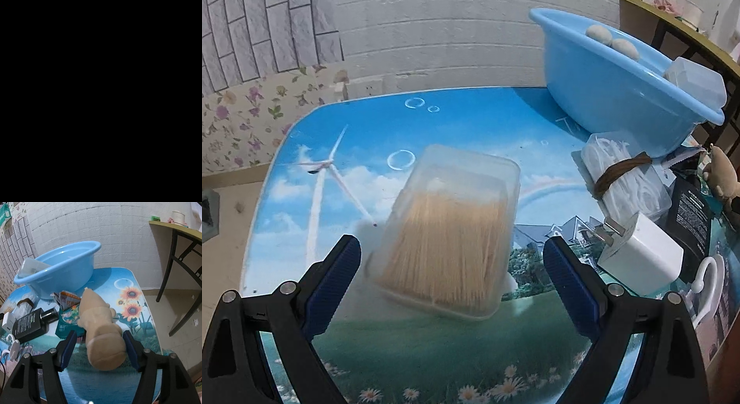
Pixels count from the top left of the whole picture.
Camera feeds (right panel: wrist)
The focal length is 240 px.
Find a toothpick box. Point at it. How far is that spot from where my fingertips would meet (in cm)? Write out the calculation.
Where the fingertips would meet: at (450, 233), depth ~ 13.1 cm
Toothpick box: at (450, 233), depth ~ 13.7 cm
Forward = object depth - fingertip depth = 13.7 - 13.1 = 0.6 cm
Right of the fingertips ~ 0.0 cm
Down from the fingertips ~ 0.2 cm
Total distance = sqrt(forward**2 + right**2 + down**2) = sqrt(0.6**2 + 0.0**2 + 0.2**2) = 0.6 cm
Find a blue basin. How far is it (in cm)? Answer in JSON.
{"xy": [605, 101], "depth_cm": 16.3}
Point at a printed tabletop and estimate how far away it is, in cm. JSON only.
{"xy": [387, 128], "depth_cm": 20.4}
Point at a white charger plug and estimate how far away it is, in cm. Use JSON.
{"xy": [640, 257], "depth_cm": 9.0}
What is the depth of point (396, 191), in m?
0.158
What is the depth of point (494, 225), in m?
0.143
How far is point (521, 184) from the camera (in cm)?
16.6
